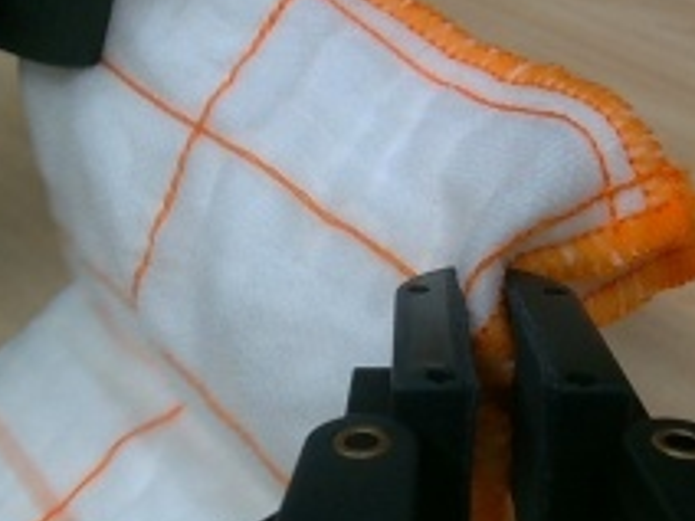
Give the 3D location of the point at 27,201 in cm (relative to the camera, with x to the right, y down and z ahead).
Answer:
(-10.7, -2.0, 25.2)

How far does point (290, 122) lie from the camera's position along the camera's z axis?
12.5cm

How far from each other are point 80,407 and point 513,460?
132 mm

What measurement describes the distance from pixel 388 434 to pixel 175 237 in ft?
0.259

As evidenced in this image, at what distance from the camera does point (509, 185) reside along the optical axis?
0.100 metres

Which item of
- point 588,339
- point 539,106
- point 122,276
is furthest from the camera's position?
point 122,276

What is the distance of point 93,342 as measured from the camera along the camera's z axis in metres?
0.197

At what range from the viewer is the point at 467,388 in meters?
0.073

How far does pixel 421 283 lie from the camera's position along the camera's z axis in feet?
0.321

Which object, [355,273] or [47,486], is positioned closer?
[355,273]

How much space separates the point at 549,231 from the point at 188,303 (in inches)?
2.74

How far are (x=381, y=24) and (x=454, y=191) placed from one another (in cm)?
3.9

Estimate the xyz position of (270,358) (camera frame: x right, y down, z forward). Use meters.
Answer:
(-0.012, 0.016, 0.117)

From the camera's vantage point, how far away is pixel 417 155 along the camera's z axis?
11.1 centimetres

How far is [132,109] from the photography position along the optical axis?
0.454ft

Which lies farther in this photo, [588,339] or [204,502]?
[204,502]

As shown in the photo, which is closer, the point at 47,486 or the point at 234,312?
the point at 234,312

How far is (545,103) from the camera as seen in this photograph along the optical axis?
0.105 m

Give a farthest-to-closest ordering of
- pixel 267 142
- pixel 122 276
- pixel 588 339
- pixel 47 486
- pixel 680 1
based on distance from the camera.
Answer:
1. pixel 680 1
2. pixel 47 486
3. pixel 122 276
4. pixel 267 142
5. pixel 588 339

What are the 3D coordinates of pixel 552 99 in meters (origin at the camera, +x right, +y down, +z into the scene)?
(0.031, -0.024, 0.105)

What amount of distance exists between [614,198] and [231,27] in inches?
2.98

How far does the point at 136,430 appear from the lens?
17.7 centimetres
